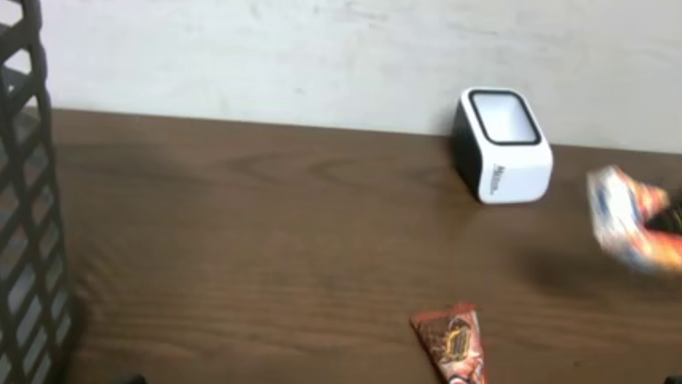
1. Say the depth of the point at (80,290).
approx. 410 millimeters
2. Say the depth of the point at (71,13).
approx. 586 millimeters
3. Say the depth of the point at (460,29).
approx. 599 millimeters
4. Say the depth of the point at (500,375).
approx. 376 millimeters
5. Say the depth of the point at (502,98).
approx. 574 millimeters
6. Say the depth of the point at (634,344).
approx. 410 millimeters
